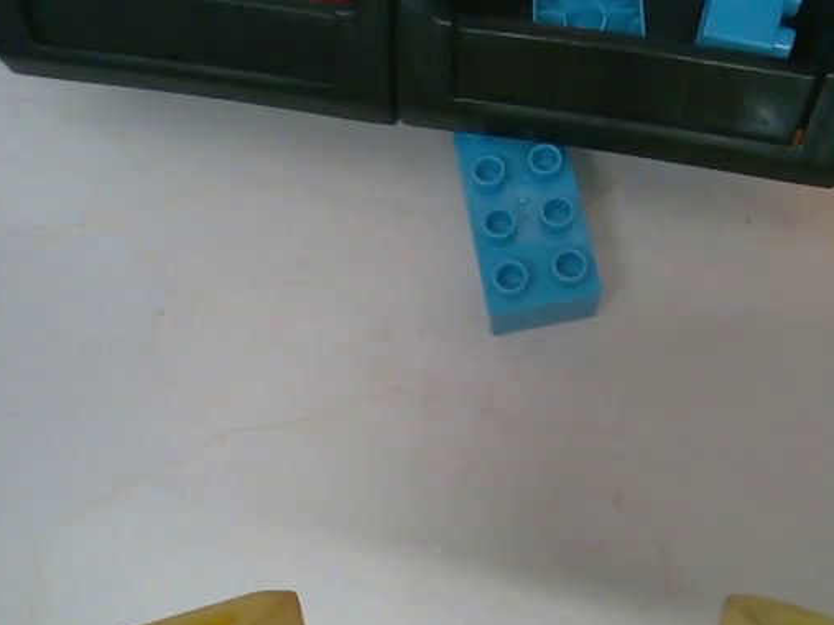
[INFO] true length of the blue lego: 5.4 centimeters
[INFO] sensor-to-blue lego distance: 17.9 centimeters
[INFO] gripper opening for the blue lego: 3.2 centimeters
